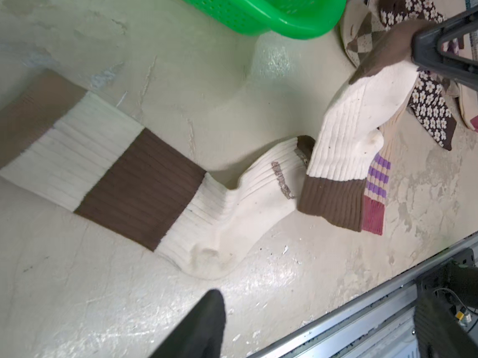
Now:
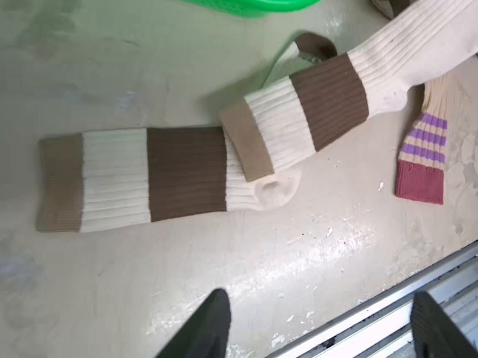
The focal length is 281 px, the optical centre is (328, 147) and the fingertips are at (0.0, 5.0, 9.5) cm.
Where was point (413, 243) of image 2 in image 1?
[354, 269]
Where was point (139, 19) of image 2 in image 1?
[133, 4]
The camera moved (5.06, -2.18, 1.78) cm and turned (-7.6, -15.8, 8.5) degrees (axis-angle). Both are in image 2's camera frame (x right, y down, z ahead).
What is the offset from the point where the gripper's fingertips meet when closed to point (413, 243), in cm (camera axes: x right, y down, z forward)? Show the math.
Same point in image 1: (354, 269)
Lens distortion: small
With the camera's turn undone = (354, 269) rotated by (7.6, 15.8, -8.5) degrees = (449, 223)
Disparity in x = 449 - 413 = 36 px
Pixels from centre = 449 - 328 = 121 px
Depth = (focal length * move right - pixels from centre * move ahead) / disparity = (281 * 5.06 - 121 * 1.78) / 36 = (1421.86 - 215.38) / 36 = 1206.48 / 36 = 33.5 cm
Right of the camera ≈ 10.2 cm
Down from the camera ≈ 10.8 cm
Offset = (right, down, depth) - fingertips = (10.2, 10.8, 33.5) - (0.0, 5.0, 9.5) = (10.2, 5.8, 24.0) cm
Is that point where the fingertips would close? no
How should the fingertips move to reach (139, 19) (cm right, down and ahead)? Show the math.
Same point in image 1: (133, 4)
Lens distortion: small
With the camera's turn undone = (133, 4) rotated by (7.6, 15.8, -8.5) degrees = (204, 3)
Disparity in x = 204 - 139 = 65 px
Pixels from centre = 204 - 328 = -124 px
Depth = (focal length * move right - pixels from centre * move ahead) / disparity = (281 * 5.06 - (-124) * 1.78) / 65 = (1421.86 - (-220.72)) / 65 = 1642.58 / 65 = 25.3 cm
Right of the camera ≈ -17.1 cm
Down from the camera ≈ -10.7 cm
Offset = (right, down, depth) - fingertips = (-17.1, -10.7, 25.3) - (0.0, 5.0, 9.5) = (-17.1, -15.7, 15.8) cm
Is that point where the fingertips would close? no
